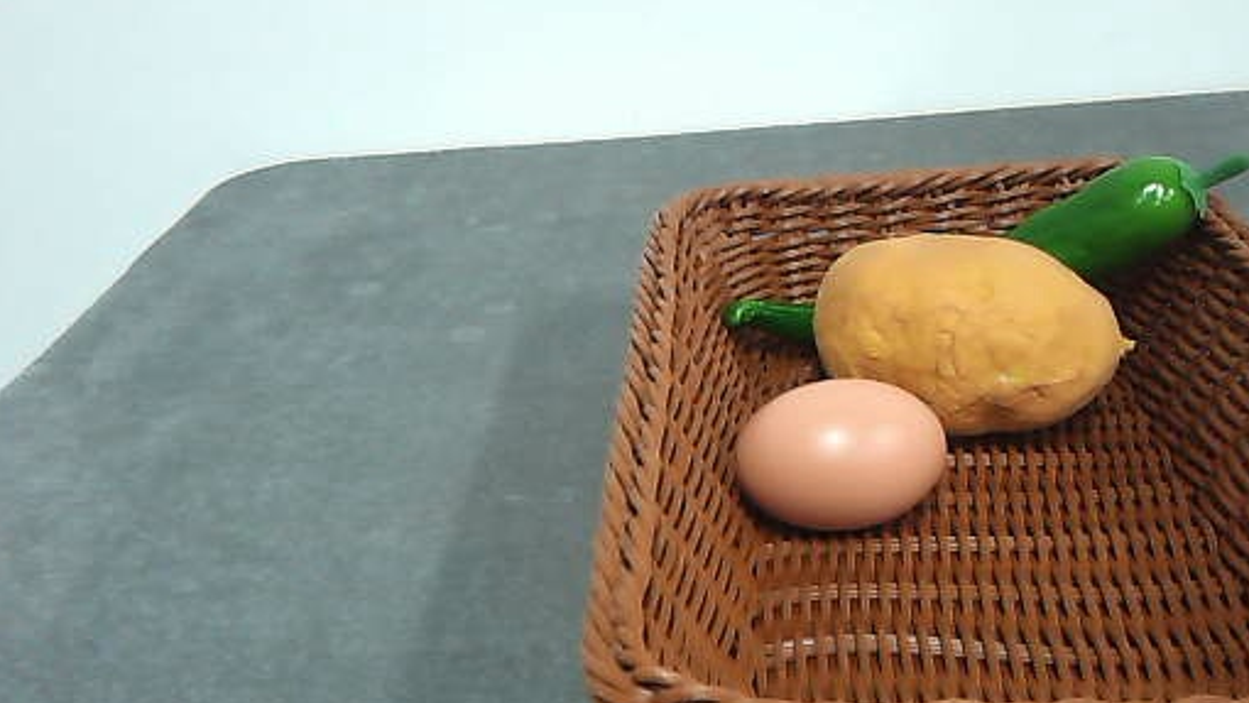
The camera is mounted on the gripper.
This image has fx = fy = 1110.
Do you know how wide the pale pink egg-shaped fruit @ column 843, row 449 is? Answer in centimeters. 4.2 cm
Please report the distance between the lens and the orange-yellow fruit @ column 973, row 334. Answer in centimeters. 32.5 cm
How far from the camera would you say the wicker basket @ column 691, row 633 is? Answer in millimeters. 255 mm
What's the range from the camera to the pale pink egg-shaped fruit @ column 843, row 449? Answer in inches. 12.0 in
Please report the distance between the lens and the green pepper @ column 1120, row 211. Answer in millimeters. 368 mm
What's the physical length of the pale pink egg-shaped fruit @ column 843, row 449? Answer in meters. 0.060 m
